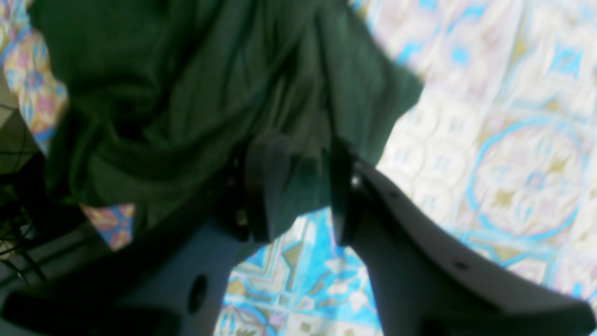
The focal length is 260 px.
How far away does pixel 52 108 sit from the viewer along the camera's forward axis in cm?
17.6

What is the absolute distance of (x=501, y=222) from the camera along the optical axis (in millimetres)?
176

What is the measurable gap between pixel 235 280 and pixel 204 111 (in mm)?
122

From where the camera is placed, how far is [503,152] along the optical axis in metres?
0.17

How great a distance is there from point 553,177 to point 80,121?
0.32 m

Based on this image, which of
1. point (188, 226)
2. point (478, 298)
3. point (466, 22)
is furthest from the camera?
point (466, 22)

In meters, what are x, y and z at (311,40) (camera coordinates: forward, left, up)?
(0.154, -0.008, 0.077)

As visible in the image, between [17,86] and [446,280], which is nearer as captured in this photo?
[446,280]

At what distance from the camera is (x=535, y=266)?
0.586 feet

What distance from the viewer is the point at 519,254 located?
0.18 metres

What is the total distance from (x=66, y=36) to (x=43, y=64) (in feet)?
0.09

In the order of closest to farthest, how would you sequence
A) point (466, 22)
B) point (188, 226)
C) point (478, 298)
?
point (478, 298)
point (188, 226)
point (466, 22)

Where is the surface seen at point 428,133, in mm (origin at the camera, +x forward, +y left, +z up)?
(170, -87, 23)

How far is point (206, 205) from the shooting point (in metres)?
0.08

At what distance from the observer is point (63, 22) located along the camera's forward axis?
0.17 metres

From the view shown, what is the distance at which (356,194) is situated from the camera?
8.7 cm

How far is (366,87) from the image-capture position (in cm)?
15.4

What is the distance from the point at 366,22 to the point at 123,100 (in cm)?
16.0

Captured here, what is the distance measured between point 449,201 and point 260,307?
156 millimetres

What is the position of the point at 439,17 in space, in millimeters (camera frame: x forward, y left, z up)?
(161, -89, 96)

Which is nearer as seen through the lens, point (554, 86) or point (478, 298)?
point (478, 298)

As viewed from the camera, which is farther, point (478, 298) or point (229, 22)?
point (229, 22)

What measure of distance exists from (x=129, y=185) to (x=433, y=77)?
0.21 m
